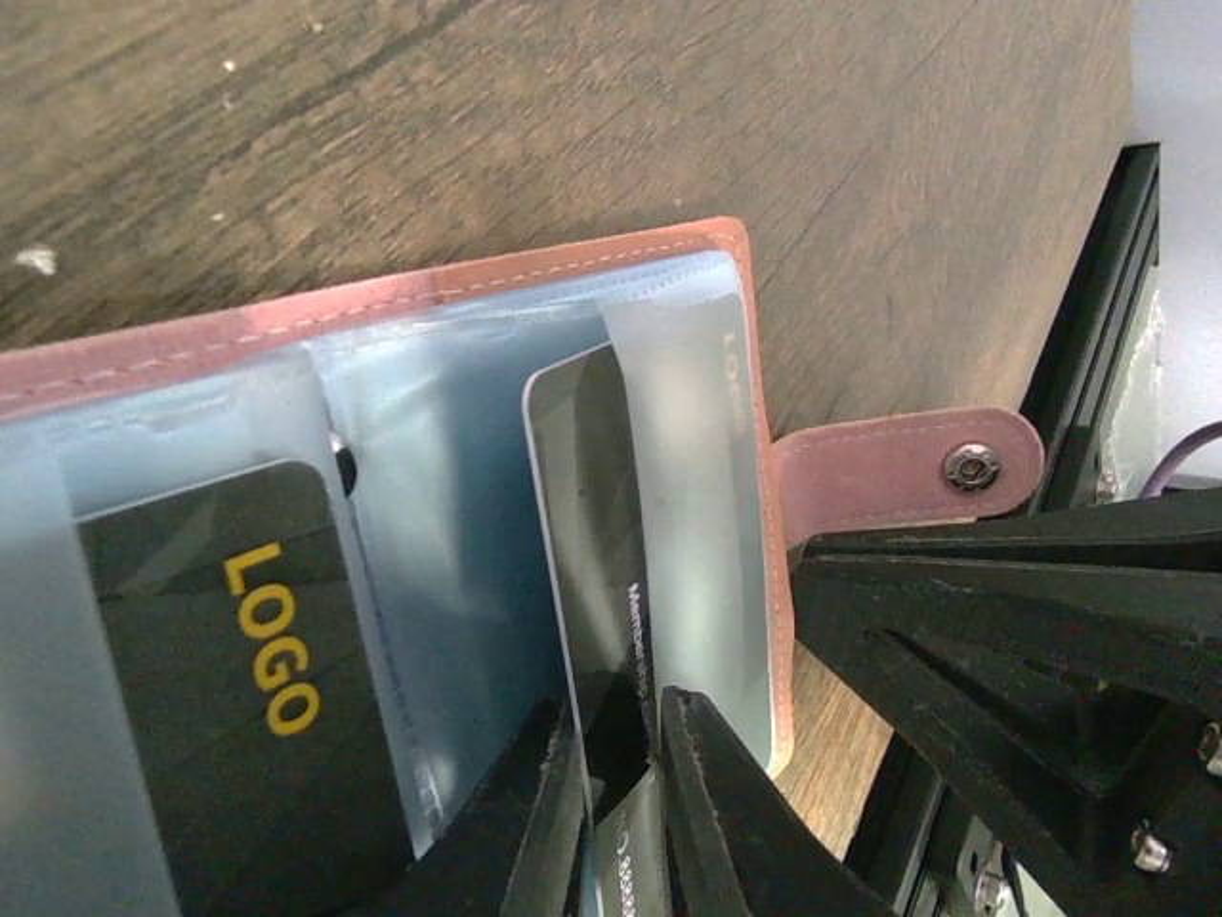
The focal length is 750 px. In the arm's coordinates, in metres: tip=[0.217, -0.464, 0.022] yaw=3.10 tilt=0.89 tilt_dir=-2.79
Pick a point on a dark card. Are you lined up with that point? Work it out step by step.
Dark card: at (222, 591)
Going straight down, the gripper lands at: (623, 737)
Offset right in the picture ≈ -0.045 m
Offset up in the picture ≈ 0.029 m
Picture right, in the arm's axes = (cos(yaw), sin(yaw)) = (cos(3.10), sin(3.10)) = (-0.999, 0.042)
Picture up, in the arm's axes = (-sin(yaw), cos(yaw)) = (-0.042, -0.999)
Move = offset right × picture right + offset up × picture up = -0.045 × (-0.999, 0.042) + 0.029 × (-0.042, -0.999) = (0.044, -0.031) m
Goal = tip + move = (0.217, -0.464) + (0.044, -0.031) = (0.261, -0.495) m
Distance to move = √(0.044² + (-0.031)²) = 0.054 m
Lined up (within 0.02 m)? 0.054 ≥ 0.02, so no
